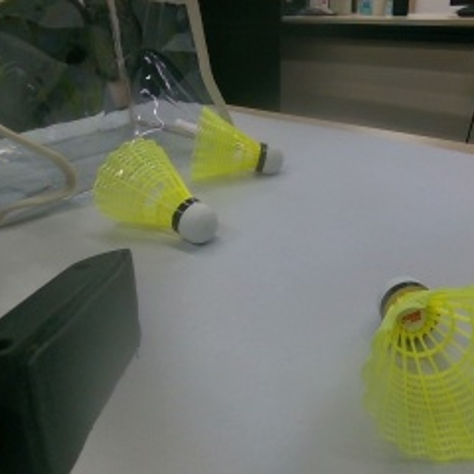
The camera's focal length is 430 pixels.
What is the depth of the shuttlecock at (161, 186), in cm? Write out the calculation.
Physical size ≈ 4.9 cm
Opposite edges: (150, 225), (169, 159)
Apparent size = sqrt((169 - 150)^2 + (225 - 159)^2) = 69 px
Depth = focal length * physical size / apparent size = 430 * 4.9 / 69 = 30.5 cm
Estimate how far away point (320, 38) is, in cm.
162.5
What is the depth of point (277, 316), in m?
0.219
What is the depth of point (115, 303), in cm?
7.4
